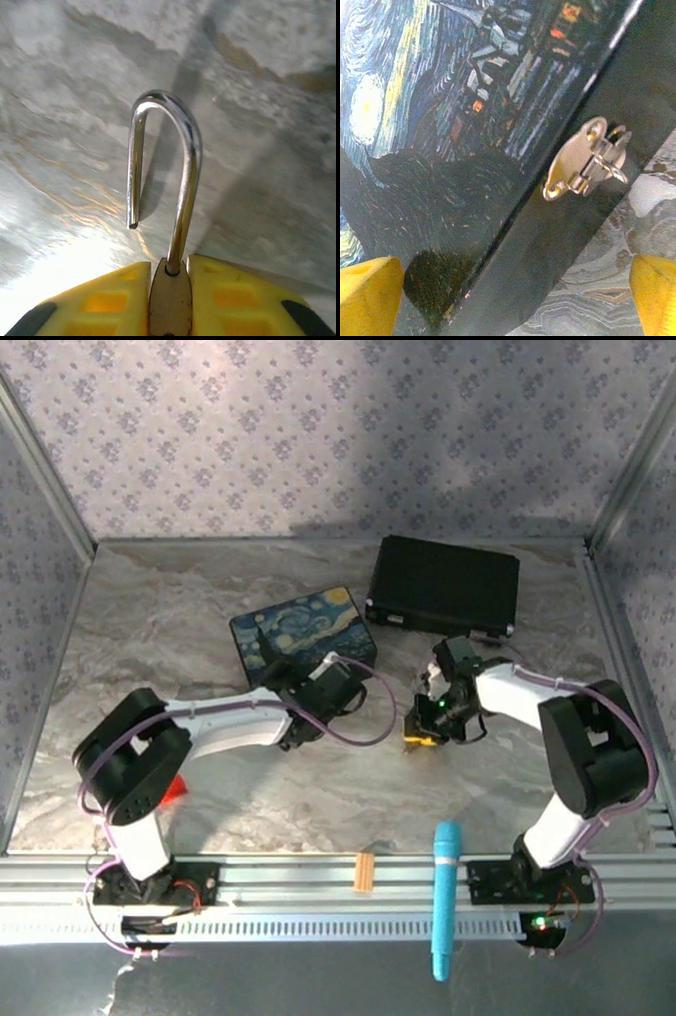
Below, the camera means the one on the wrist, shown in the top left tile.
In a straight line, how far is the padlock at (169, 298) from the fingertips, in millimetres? 16 millimetres
